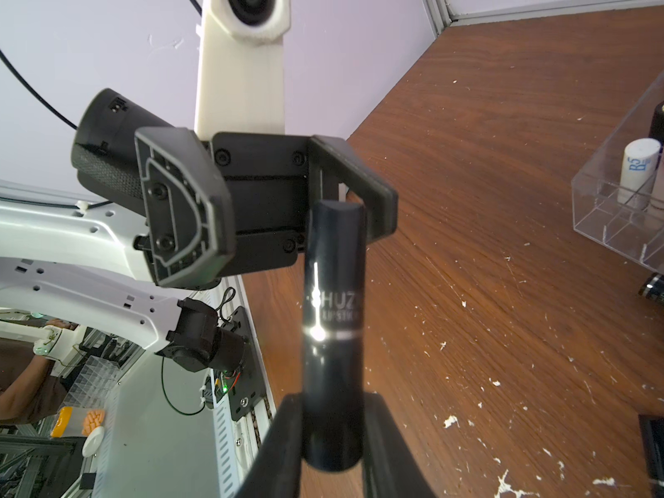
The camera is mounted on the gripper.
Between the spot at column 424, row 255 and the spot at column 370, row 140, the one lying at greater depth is the spot at column 370, row 140.
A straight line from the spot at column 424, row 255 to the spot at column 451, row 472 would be 23 cm long.
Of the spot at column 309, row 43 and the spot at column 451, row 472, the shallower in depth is the spot at column 451, row 472.
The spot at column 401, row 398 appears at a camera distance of 32 cm.
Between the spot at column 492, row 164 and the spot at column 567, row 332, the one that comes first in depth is the spot at column 567, row 332.
